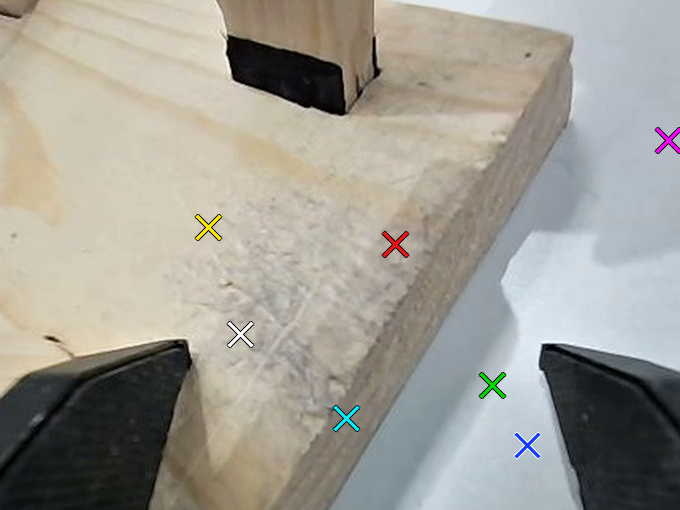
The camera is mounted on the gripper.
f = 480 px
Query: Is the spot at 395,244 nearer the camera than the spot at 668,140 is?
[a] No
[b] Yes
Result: b
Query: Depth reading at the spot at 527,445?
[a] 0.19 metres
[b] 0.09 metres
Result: b
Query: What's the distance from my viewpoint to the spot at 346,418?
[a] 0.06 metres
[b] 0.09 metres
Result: b
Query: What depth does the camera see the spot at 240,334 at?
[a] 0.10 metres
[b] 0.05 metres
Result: a
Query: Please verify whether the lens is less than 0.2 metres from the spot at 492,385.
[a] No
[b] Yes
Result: b
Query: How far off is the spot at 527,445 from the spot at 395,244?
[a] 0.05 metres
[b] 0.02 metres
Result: a
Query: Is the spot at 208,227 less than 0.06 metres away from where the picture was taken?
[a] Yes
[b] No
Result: b
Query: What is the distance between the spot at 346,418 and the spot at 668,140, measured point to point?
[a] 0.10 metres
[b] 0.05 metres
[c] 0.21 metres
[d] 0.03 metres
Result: a
